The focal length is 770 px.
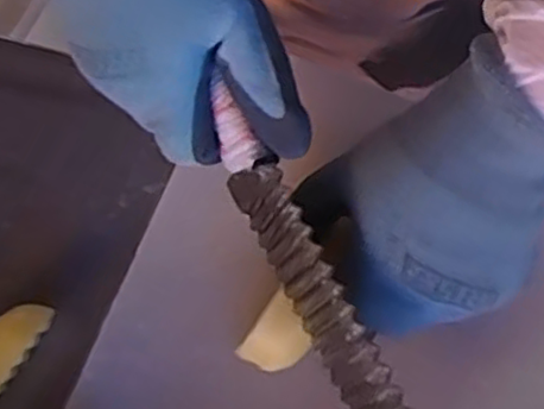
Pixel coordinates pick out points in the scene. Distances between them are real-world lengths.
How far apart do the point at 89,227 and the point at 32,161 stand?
4.4cm

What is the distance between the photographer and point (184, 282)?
356 millimetres

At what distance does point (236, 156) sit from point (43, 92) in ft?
0.459

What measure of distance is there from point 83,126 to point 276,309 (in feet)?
0.441

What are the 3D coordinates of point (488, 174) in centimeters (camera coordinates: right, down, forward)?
(7.9, -1.1, 28.1)

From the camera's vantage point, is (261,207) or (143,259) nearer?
(261,207)

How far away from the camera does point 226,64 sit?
0.921 feet

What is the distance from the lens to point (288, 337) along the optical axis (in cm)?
32.9

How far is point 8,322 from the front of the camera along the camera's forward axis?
34.3 cm

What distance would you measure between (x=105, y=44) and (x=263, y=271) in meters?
0.131

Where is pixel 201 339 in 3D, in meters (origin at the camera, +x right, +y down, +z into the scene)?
(-0.031, 0.060, 0.352)

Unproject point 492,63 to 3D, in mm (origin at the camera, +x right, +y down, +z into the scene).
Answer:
(81, -51, 277)

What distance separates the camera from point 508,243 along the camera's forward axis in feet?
0.957

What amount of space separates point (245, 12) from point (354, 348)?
130 mm

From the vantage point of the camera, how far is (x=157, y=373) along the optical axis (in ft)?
1.148

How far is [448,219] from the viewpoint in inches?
11.15

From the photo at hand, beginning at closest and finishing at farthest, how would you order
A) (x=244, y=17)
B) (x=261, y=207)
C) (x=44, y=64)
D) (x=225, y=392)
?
(x=244, y=17) < (x=261, y=207) < (x=225, y=392) < (x=44, y=64)

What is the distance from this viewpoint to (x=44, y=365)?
361 mm

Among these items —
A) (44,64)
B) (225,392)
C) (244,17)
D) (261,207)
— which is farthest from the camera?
(44,64)

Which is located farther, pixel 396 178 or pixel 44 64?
pixel 44 64

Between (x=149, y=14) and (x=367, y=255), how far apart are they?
12.0 centimetres

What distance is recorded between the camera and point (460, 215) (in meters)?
0.283

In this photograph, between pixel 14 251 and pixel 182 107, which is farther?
pixel 14 251
